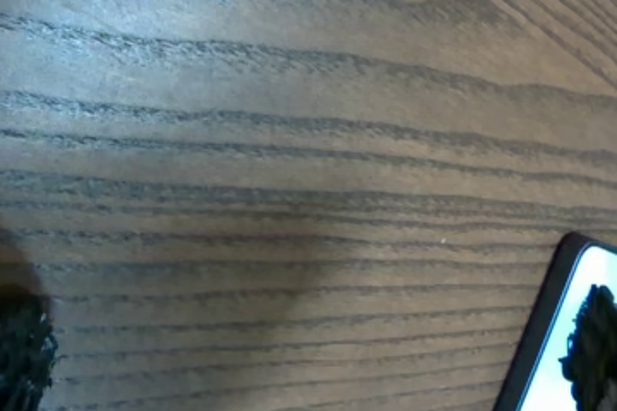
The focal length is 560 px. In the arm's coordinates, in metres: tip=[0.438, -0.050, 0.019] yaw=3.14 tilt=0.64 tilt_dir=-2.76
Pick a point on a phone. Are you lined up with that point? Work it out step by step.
Phone: pixel (535, 405)
Going straight down, the gripper lands at: (236, 262)
Offset right in the picture ≈ 0.107 m
Offset up in the picture ≈ -0.081 m
Picture right, in the arm's axes = (cos(yaw), sin(yaw)) = (cos(3.14), sin(3.14)) = (-1.000, 0.002)
Picture up, in the arm's axes = (-sin(yaw), cos(yaw)) = (-0.002, -1.000)
Move = offset right × picture right + offset up × picture up = 0.107 × (-1.000, 0.002) + (-0.081) × (-0.002, -1.000) = (-0.107, 0.081) m
Target = tip + move = (0.438, -0.050) + (-0.107, 0.081) = (0.331, 0.031) m
Distance to move = √((-0.107)² + 0.081²) = 0.134 m
Lined up (within 0.02 m)? 0.134 ≥ 0.02, so no
